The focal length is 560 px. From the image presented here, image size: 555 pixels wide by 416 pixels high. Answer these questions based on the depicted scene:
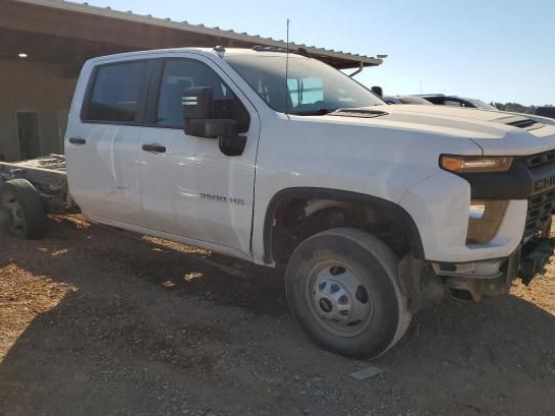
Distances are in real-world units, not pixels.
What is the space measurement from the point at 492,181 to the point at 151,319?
2.61 m

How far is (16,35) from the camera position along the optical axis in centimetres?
1323

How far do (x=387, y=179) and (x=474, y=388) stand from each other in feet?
4.38

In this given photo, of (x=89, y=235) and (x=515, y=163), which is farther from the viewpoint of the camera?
(x=89, y=235)

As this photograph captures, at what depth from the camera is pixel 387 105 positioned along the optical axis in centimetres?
424

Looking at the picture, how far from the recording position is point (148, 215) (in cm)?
461

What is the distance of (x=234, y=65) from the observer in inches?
160

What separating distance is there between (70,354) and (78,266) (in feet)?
6.48

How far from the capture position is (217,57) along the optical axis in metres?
4.13

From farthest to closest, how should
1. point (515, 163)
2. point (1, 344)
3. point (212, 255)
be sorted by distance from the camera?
1. point (212, 255)
2. point (1, 344)
3. point (515, 163)

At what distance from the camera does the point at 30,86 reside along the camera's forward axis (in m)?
18.1

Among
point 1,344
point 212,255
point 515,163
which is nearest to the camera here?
point 515,163

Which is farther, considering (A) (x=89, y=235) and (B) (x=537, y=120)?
(A) (x=89, y=235)

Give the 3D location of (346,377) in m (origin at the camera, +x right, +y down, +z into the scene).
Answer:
(0.41, 1.01, 3.33)

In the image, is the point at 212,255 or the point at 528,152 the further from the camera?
the point at 212,255

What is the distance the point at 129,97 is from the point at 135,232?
1.21m

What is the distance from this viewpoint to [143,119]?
453 centimetres

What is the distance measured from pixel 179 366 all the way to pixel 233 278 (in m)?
1.72

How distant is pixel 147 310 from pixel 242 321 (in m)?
0.79

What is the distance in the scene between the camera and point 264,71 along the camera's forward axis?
4131 millimetres

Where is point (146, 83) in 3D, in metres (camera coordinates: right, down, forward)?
(-1.08, -1.02, 4.58)

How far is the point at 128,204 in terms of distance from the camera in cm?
474

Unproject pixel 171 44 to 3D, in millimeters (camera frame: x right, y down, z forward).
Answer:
(-2744, -4246, 14441)
